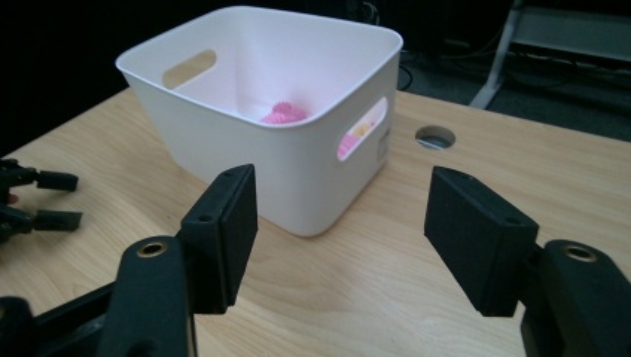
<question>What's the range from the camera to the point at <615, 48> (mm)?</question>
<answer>Along the camera's viewing axis, the point at <615, 48> is 1254 millimetres out.</answer>
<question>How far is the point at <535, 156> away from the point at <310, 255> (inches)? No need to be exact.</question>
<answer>The actual distance between the point at <535, 156> and the point at <310, 255> is close to 11 inches.</answer>
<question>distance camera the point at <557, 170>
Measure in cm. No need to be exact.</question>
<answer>Measured from the camera, the point at <557, 170> is 36 centimetres away.</answer>
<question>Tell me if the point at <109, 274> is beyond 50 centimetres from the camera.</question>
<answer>no</answer>
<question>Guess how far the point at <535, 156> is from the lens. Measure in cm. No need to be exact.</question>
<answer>The camera sees the point at <535, 156> at a depth of 38 centimetres.</answer>
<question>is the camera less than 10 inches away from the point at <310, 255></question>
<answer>no</answer>
